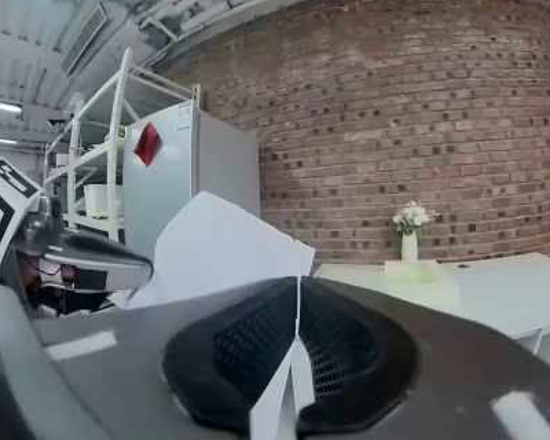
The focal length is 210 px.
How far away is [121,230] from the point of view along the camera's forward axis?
3.215 ft

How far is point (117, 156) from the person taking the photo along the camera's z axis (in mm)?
971

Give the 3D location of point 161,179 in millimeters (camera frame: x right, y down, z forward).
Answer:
(-457, -149, 782)

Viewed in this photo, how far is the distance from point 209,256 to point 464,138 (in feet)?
3.940

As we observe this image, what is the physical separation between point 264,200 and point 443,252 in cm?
104.0

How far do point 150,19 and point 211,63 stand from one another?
2.126ft

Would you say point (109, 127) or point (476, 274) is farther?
point (109, 127)

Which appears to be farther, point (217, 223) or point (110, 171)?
point (110, 171)

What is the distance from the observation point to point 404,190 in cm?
91.5

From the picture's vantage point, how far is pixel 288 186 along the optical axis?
1195 millimetres

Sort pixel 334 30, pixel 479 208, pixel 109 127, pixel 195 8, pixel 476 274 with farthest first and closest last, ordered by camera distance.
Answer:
pixel 109 127 → pixel 195 8 → pixel 334 30 → pixel 479 208 → pixel 476 274

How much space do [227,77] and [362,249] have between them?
1.481 meters

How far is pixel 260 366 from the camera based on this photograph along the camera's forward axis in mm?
84

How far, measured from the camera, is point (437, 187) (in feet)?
2.749

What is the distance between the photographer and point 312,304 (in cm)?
9.8

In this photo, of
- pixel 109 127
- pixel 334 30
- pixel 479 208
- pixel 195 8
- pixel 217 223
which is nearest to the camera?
pixel 217 223

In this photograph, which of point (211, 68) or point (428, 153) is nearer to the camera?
point (428, 153)

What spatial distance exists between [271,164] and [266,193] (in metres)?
0.180

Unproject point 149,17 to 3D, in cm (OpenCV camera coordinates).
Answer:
(-108.2, -154.0, 106.4)

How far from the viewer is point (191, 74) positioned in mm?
1473

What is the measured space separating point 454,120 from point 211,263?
3.975 ft

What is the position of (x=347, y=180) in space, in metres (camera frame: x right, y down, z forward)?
(0.381, -0.201, 1.040)

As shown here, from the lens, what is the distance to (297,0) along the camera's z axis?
0.976 metres
